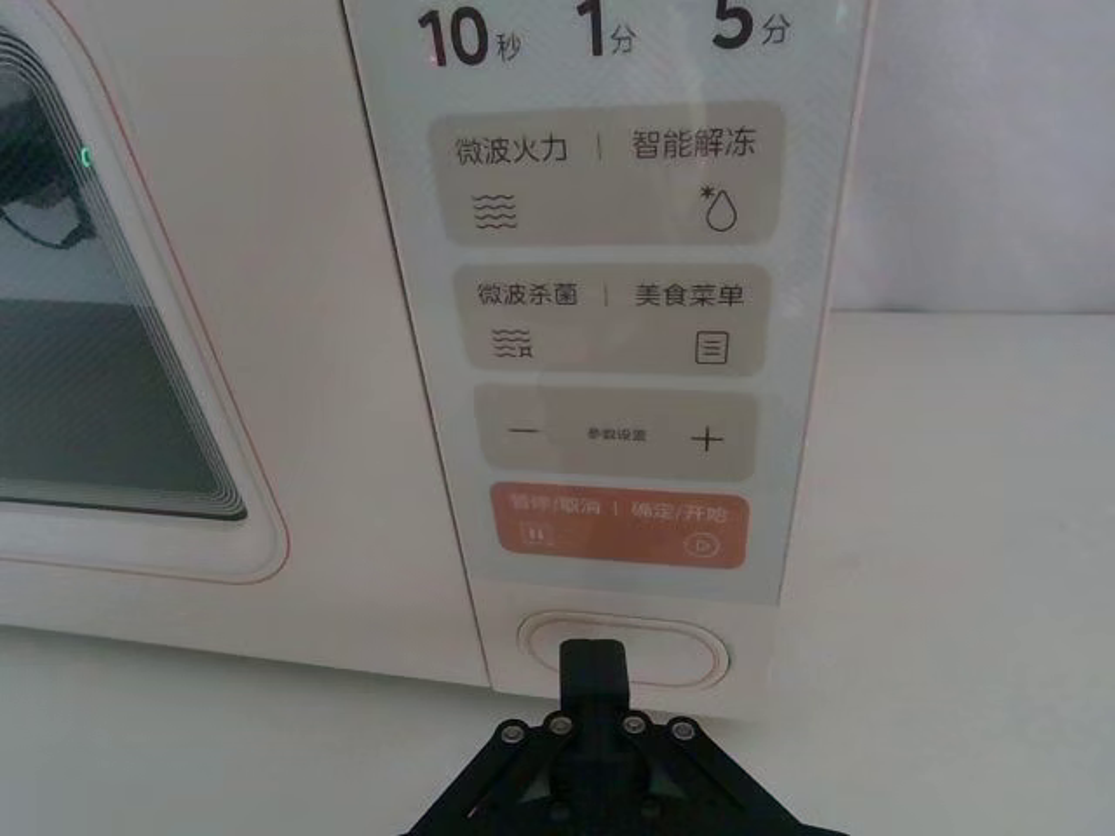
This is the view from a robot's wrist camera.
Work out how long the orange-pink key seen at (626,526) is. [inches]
around 2.3 inches
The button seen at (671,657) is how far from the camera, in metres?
It's 0.186 metres away.
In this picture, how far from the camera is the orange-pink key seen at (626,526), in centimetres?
Looks like 16.1 centimetres.
